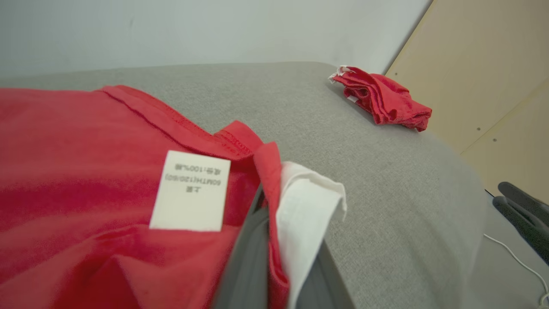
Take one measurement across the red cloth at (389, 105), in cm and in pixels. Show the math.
Actual span ~ 18.9 cm
Edge pixels: (343, 66), (421, 131)
Span in pixels = sqrt((421 - 343)**2 + (131 - 66)**2) = 102 px
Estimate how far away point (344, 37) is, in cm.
86.9
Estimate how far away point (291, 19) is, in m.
0.652
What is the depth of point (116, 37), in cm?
41.0
